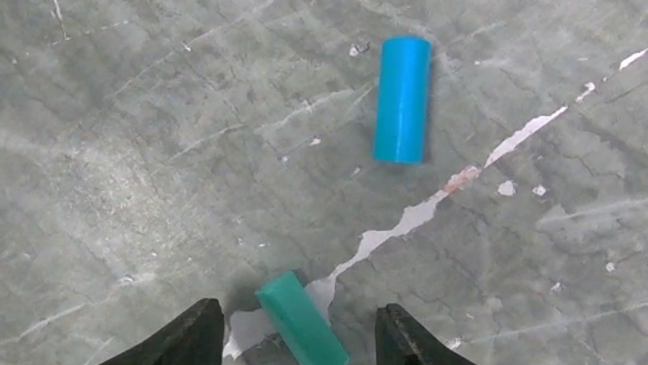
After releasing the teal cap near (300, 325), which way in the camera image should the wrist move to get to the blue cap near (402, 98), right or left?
right

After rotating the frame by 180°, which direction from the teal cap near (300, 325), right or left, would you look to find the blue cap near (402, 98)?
left

